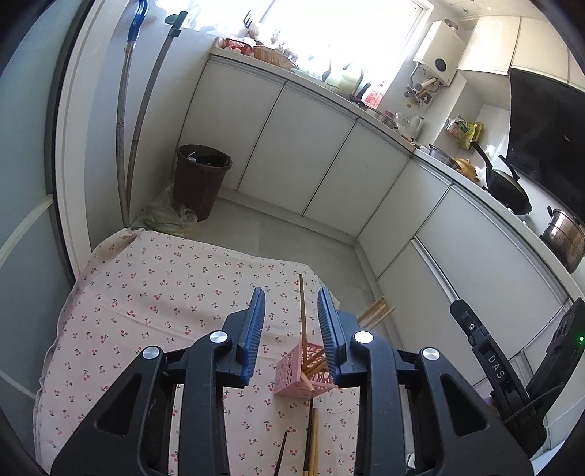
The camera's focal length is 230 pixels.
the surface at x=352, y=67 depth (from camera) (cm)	107.0
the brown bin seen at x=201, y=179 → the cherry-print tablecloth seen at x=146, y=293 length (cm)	59.9
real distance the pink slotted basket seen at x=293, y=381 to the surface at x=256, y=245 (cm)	81.3
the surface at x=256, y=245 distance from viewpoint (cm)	106.0
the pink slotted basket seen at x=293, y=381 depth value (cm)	28.5
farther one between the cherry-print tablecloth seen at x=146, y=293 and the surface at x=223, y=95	surface at x=223, y=95
